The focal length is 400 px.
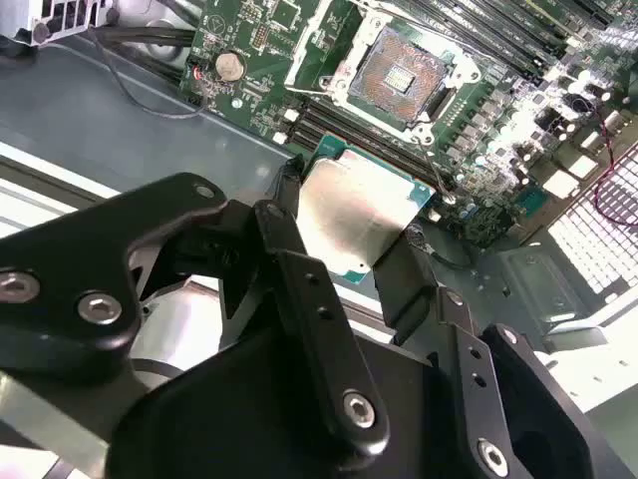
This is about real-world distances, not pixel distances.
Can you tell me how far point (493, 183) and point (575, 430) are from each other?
0.282 m

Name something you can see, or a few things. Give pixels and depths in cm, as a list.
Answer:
- green circuit board (250,39): 27.9 cm

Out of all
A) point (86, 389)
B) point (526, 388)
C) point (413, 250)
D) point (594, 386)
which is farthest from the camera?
point (594, 386)

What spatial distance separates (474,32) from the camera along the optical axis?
0.883 ft

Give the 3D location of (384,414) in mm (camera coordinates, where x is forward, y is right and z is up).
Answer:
(65, 11, -29)

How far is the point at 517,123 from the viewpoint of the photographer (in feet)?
1.003

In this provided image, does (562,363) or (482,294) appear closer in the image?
(562,363)

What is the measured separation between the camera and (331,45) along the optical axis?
0.279 m

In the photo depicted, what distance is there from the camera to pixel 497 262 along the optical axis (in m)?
0.316

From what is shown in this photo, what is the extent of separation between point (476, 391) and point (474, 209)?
0.972 feet

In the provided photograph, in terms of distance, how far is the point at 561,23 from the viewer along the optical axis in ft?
0.869

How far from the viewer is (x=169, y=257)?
0.102 metres

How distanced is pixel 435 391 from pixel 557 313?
218 mm

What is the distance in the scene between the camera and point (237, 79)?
0.954ft

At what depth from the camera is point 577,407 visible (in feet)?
0.303

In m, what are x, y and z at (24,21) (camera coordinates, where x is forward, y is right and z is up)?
(0.204, -0.153, 0.113)

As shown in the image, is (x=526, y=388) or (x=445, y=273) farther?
(x=445, y=273)

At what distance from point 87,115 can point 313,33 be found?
157mm
